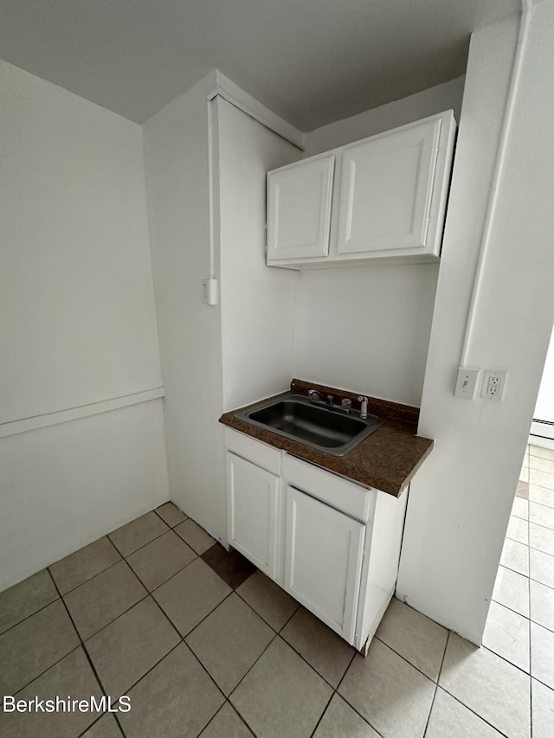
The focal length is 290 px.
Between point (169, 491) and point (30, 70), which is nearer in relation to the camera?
point (30, 70)

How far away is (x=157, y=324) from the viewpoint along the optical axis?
193 cm

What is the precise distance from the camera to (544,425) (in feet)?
10.1

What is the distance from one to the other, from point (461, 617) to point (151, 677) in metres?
1.34

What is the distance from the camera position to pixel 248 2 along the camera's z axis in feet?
3.14

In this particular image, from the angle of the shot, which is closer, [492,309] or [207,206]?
[492,309]

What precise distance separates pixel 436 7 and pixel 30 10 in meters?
1.35

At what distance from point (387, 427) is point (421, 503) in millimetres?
362

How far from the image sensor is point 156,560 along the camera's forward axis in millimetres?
1696

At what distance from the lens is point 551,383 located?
10.0 ft

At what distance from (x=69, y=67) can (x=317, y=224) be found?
1.25 metres

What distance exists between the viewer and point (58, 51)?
118cm

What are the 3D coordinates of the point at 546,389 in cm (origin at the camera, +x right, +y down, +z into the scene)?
(283, 22, 309)

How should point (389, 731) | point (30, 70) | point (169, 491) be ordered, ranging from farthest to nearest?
point (169, 491) → point (30, 70) → point (389, 731)

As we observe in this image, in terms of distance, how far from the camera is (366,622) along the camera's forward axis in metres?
1.20

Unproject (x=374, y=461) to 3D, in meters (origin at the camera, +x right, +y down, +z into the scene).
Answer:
(0.36, 0.35, 1.10)

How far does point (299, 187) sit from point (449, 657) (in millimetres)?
2193

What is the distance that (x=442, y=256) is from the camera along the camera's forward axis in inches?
45.6

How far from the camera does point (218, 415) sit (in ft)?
5.27

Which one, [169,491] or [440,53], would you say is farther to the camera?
[169,491]

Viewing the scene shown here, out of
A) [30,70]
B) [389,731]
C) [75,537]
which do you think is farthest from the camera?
[75,537]

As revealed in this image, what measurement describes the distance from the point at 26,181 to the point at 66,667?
2088 millimetres

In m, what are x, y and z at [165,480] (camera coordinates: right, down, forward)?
(-0.81, 0.82, 2.16)
